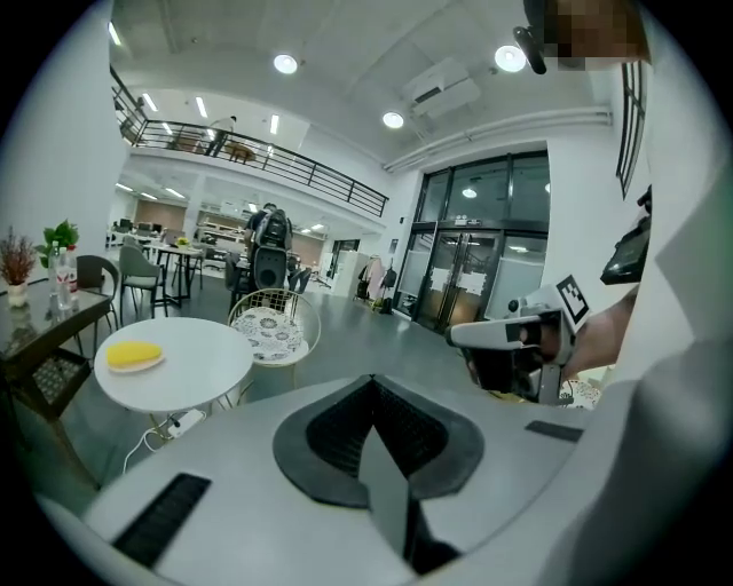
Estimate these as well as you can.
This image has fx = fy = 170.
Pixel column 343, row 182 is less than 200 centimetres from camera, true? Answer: No
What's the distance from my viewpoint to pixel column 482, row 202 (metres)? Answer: It's about 3.399 metres away.
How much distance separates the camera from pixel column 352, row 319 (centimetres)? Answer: I'd say 356.6 centimetres.
